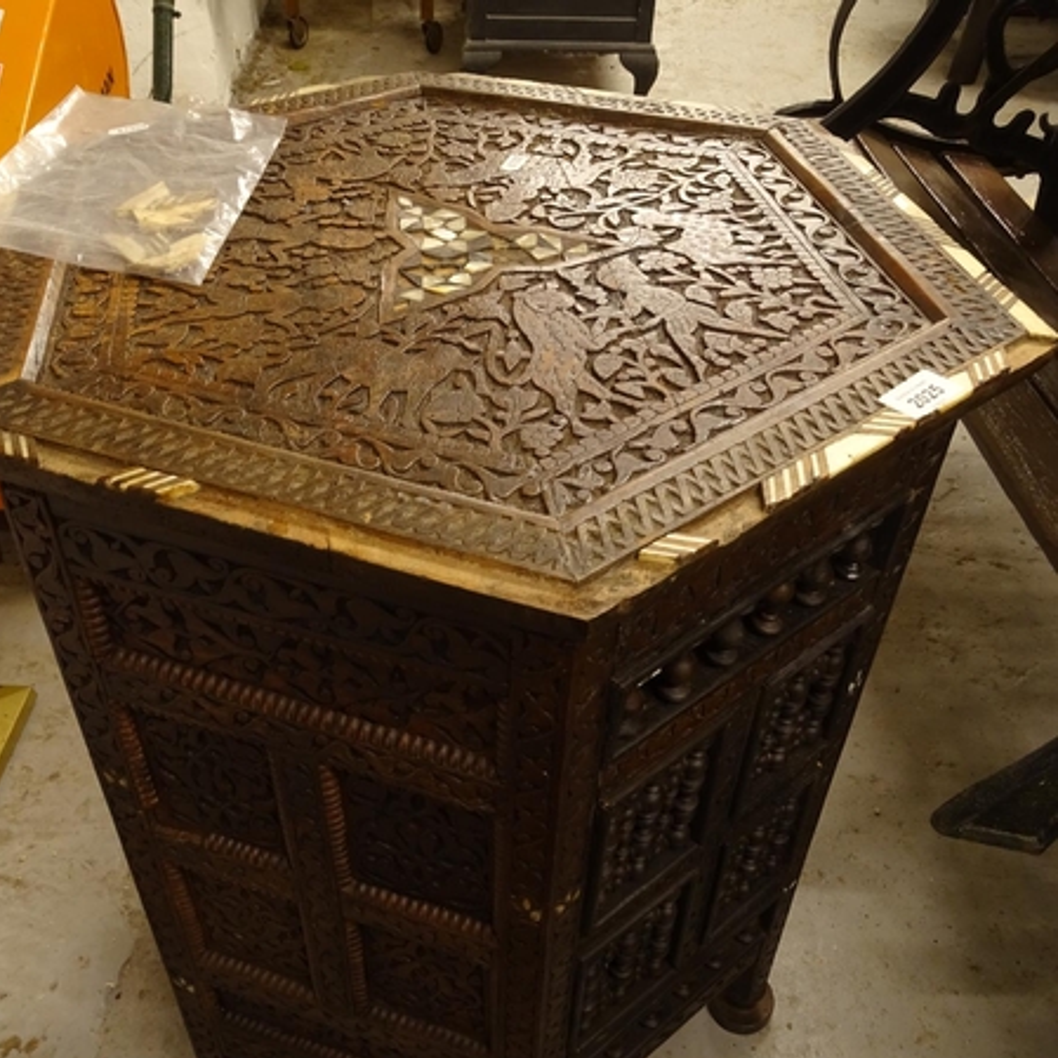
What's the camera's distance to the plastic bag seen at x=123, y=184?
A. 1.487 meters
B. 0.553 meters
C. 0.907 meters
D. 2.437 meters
C. 0.907 meters

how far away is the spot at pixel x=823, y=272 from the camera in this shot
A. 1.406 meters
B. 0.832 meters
B. 0.832 meters

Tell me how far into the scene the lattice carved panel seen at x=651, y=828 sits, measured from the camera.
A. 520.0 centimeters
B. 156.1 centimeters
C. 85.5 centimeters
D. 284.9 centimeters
C. 85.5 centimeters

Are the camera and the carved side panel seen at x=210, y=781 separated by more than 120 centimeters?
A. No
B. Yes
A. No

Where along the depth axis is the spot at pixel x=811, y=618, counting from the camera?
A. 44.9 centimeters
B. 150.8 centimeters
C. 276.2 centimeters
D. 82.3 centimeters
D. 82.3 centimeters

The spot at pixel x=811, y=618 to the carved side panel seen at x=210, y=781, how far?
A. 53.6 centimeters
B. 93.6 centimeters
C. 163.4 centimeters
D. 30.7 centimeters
D. 30.7 centimeters

